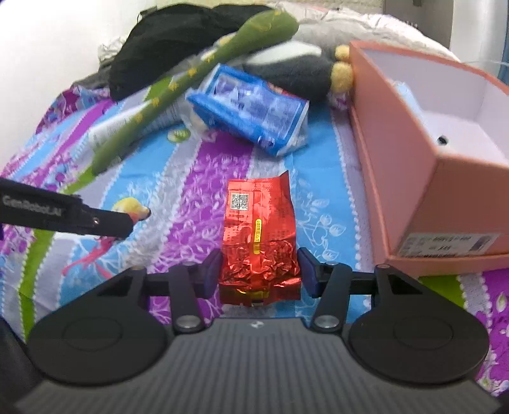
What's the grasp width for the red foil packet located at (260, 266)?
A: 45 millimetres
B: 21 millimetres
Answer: A: 45 millimetres
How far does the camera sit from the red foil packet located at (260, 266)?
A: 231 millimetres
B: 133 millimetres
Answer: B: 133 millimetres
